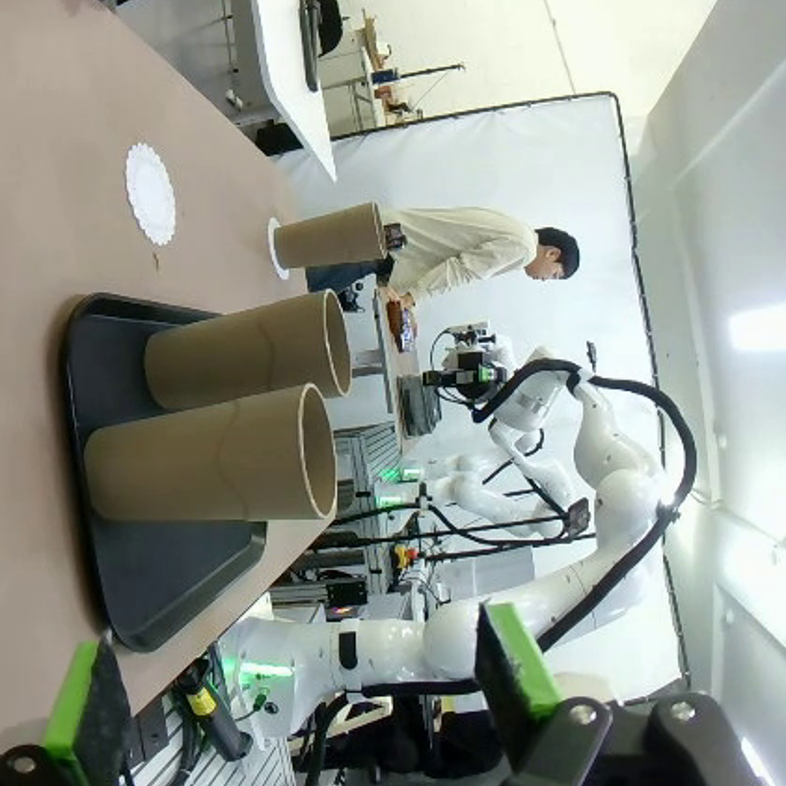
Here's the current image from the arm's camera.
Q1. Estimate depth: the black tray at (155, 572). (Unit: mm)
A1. 508 mm

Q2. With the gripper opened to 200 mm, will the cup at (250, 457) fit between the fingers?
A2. yes

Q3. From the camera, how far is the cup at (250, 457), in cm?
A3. 38.4 cm

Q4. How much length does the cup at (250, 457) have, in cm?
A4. 16.6 cm

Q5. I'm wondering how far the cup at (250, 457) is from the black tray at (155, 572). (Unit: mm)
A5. 184 mm

